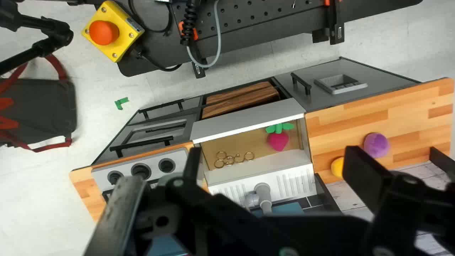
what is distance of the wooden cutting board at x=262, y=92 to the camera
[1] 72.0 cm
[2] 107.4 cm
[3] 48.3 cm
2
